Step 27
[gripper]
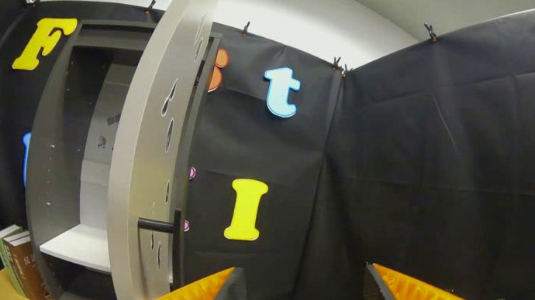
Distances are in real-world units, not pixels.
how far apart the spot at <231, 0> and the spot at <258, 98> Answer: 0.648 meters
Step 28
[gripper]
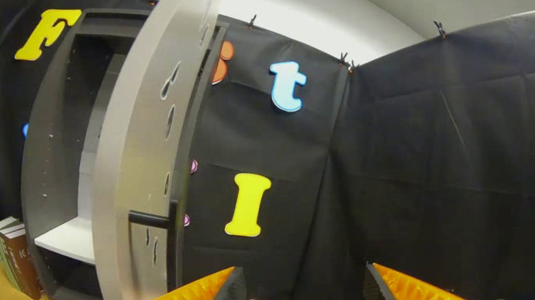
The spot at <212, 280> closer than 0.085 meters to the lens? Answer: no
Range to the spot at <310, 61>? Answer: 1.196 meters
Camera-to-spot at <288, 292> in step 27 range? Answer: 1.138 meters
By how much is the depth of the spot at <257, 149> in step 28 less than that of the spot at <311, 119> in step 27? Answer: 0.170 meters
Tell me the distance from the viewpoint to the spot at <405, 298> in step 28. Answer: 0.084 meters
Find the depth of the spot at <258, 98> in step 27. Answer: 1.101 meters
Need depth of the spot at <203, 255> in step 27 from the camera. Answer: 0.951 meters
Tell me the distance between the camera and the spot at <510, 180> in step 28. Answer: 0.386 meters
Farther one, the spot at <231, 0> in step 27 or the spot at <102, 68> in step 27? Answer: the spot at <231, 0> in step 27
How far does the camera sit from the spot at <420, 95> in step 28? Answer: 0.749 meters
